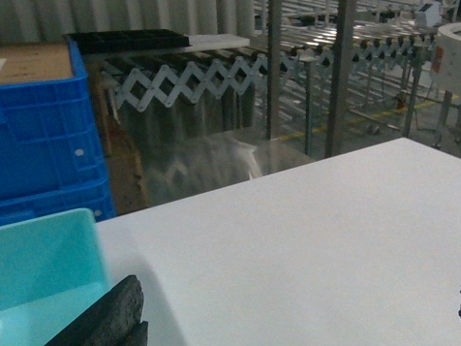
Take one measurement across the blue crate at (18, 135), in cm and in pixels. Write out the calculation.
Physical size ≈ 16.2 cm
Edges: (8, 84), (31, 194)
Apparent size = sqrt((31 - 8)^2 + (194 - 84)^2) = 112 px
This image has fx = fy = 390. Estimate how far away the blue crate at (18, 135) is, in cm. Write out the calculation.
Distance = focal length * physical size / apparent size = 390 * 16.2 / 112 = 56.4 cm
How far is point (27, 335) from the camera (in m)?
0.408
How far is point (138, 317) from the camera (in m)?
0.099
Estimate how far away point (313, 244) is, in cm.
57.2
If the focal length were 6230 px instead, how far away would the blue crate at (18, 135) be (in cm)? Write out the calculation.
Distance = focal length * physical size / apparent size = 6230 * 16.2 / 112 = 901.1 cm
